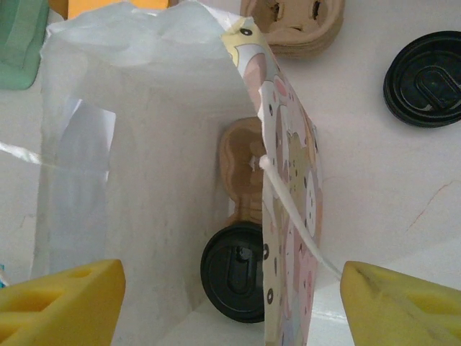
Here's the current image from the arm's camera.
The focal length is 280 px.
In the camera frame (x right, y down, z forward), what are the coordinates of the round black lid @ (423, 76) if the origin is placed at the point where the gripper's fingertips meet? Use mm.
[200, -134, 197]
